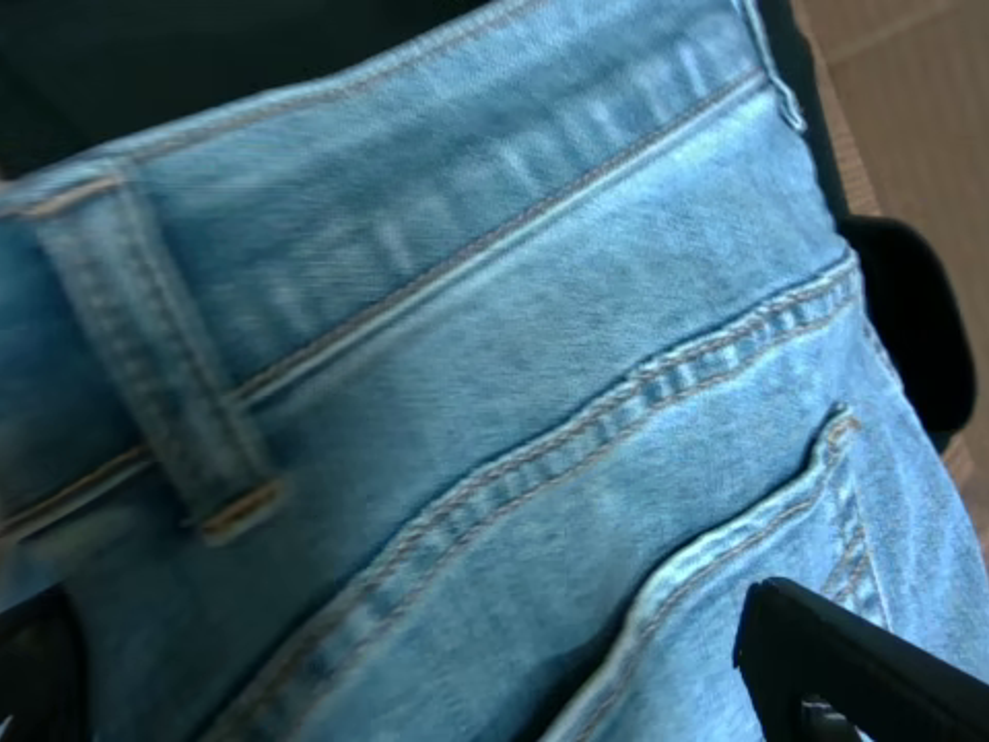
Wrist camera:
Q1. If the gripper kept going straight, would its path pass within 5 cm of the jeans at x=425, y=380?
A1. yes

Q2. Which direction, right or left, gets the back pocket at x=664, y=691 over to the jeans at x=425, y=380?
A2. left

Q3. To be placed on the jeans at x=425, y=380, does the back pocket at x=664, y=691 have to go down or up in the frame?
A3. up

